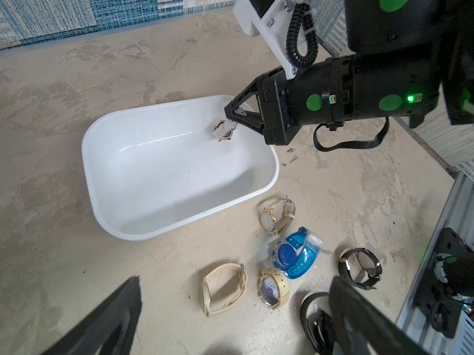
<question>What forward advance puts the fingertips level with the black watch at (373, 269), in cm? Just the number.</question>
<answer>16.3</answer>
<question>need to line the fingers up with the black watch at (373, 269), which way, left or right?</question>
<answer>right</answer>
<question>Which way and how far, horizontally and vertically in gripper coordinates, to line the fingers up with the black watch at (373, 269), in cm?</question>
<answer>right 22.7, down 19.5</answer>
